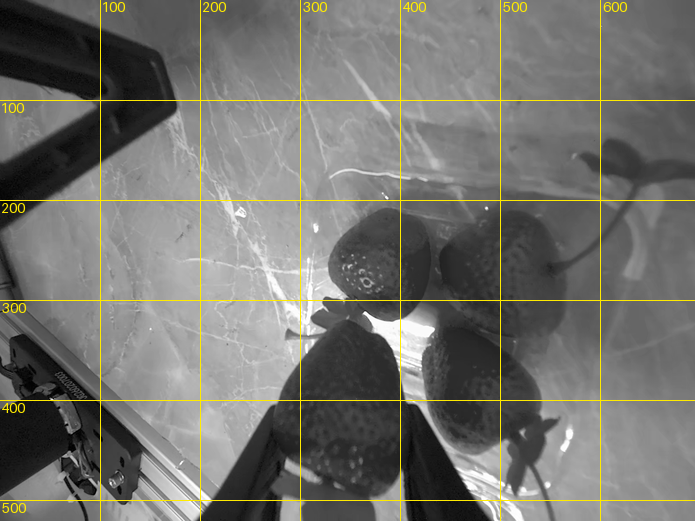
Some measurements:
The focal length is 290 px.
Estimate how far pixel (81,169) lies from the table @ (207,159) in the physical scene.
10.3 cm
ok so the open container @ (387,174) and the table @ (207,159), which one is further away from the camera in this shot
The table
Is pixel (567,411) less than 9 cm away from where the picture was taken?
Nope
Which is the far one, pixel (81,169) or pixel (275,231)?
Pixel (275,231)
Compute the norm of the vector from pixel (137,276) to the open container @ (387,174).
20.0 cm
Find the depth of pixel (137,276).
21.6 cm
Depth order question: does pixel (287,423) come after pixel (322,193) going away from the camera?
Nope
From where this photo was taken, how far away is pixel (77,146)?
7.2 cm
